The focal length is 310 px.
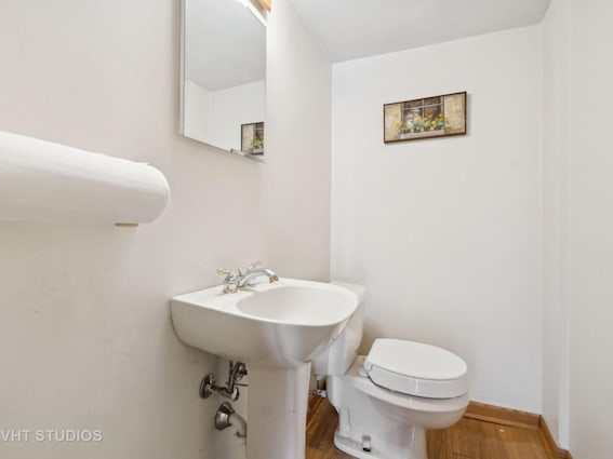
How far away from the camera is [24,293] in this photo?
21.9 inches

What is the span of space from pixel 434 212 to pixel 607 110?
90 centimetres

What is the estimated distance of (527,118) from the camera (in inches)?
67.3

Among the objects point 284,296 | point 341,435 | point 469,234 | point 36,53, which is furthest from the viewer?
point 469,234

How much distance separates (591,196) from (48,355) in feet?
5.54

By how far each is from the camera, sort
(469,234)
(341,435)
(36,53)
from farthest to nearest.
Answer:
1. (469,234)
2. (341,435)
3. (36,53)

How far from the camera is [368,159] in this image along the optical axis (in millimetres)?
2018

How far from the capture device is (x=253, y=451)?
0.92 meters

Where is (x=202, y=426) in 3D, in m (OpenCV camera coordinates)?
(-0.34, 0.64, 0.99)

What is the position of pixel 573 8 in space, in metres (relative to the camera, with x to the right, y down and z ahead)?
(1.09, -0.91, 1.30)

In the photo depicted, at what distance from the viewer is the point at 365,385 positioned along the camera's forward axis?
1.38 m

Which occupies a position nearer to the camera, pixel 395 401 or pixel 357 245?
pixel 395 401

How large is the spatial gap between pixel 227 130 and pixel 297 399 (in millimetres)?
921

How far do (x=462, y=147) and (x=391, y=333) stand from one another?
3.90 ft

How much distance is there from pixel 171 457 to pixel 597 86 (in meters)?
1.84

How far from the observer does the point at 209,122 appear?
1.01 m

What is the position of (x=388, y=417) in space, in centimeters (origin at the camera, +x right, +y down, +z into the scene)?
(35, 82, 135)

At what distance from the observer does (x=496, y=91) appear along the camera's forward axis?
176 centimetres

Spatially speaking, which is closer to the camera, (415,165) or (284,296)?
(284,296)

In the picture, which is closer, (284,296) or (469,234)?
(284,296)

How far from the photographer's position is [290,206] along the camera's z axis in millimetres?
1539

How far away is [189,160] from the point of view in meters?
0.94

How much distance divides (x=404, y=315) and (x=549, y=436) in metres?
0.82
